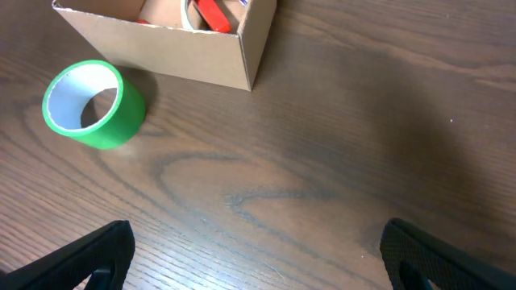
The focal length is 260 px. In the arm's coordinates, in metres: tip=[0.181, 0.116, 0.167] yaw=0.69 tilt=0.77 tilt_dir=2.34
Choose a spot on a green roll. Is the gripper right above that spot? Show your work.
Green roll: at (92, 76)
Where the gripper would land: (269, 236)
Gap right in the image: about -0.204 m
Gap up in the image: about 0.174 m
Image right, in the arm's axes = (cos(yaw), sin(yaw)) = (cos(0.69), sin(0.69)) = (0.771, 0.637)
Image up, in the arm's axes = (-sin(yaw), cos(yaw)) = (-0.637, 0.771)
Move = gap right * image right + gap up * image up = -0.204 * (0.771, 0.637) + 0.174 * (-0.637, 0.771) = (-0.268, 0.004) m
Goal = tip + move = (0.181, 0.116) + (-0.268, 0.004) = (-0.087, 0.120) m
Length of the move = sqrt((-0.268)^2 + 0.004^2) = 0.268 m
Lined up (within 0.02 m)? 0.268 >= 0.02, so no
